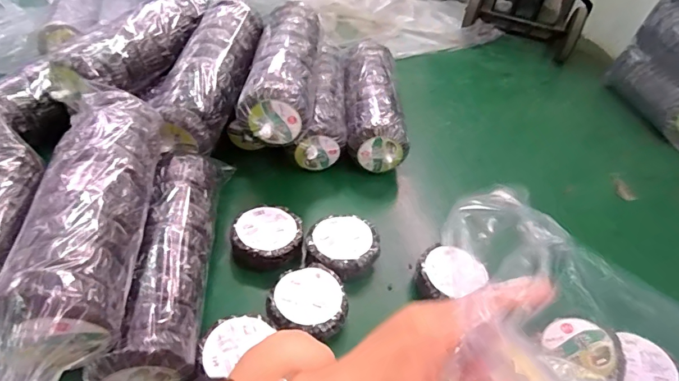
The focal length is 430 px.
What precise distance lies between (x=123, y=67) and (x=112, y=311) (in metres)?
0.750

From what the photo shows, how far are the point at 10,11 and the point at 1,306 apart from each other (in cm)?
173.1

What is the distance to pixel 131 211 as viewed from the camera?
2.743 ft

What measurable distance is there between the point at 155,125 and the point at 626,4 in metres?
2.313

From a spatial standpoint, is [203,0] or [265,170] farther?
[203,0]

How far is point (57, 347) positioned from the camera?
629mm

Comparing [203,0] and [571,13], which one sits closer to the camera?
[203,0]

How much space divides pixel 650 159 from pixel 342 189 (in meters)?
1.141

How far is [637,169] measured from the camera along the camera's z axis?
1.536 metres

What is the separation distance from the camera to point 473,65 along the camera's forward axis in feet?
6.460

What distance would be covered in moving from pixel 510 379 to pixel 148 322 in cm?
69.9

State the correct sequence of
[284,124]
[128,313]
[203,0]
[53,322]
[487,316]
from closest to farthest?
[487,316], [53,322], [128,313], [284,124], [203,0]

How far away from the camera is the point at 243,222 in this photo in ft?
3.625

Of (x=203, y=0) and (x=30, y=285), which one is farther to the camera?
(x=203, y=0)

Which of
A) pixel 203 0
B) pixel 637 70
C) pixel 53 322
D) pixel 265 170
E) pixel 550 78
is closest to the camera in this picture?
pixel 53 322

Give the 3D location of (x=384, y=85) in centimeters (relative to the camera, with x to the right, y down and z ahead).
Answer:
(14.8, -34.8, 145.0)

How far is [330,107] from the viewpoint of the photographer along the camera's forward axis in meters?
1.344

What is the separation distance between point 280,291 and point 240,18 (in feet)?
2.889

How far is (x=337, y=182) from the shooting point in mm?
1362

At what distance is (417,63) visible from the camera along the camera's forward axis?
6.250 feet

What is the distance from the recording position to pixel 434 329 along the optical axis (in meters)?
0.252

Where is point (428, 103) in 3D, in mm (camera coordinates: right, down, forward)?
(342, -334, 1681)

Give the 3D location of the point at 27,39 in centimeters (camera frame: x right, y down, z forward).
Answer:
(-110.4, -53.5, 153.5)
